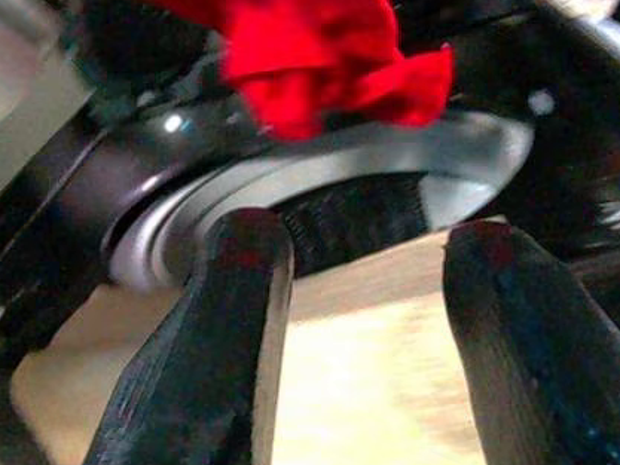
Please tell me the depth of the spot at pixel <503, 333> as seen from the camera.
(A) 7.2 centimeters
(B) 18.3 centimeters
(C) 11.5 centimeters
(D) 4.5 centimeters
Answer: A
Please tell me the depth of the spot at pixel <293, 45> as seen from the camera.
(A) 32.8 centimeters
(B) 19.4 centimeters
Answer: A
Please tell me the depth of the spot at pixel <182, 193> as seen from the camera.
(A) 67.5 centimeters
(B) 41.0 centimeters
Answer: A
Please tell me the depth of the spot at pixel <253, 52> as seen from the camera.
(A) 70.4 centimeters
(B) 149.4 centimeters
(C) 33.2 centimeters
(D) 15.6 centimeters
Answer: C
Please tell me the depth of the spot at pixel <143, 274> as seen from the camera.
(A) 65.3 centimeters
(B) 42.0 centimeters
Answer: A
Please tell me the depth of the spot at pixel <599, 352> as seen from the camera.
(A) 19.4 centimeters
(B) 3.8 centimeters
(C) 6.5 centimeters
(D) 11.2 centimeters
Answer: C
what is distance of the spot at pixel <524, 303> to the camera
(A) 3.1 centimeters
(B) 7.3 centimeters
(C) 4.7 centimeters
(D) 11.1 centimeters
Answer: B
